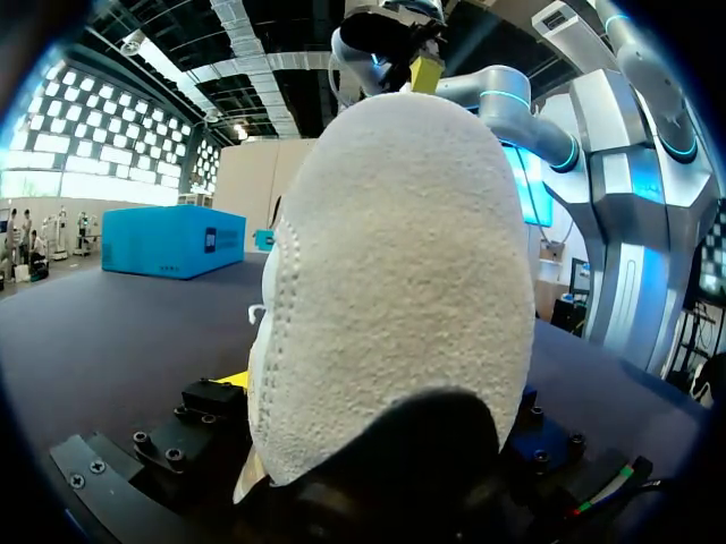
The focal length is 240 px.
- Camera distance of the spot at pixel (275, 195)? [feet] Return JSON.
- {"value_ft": 7.4}
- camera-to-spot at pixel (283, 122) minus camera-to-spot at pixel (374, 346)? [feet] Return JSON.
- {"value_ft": 14.6}
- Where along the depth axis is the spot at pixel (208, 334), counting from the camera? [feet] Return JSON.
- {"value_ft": 0.6}
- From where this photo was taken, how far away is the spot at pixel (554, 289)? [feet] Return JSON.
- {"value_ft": 6.9}
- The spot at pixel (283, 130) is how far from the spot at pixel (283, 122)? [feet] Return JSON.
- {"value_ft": 0.8}
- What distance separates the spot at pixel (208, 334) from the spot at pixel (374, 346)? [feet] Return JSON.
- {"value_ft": 0.7}
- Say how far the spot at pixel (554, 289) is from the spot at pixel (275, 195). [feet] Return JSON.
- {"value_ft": 10.7}
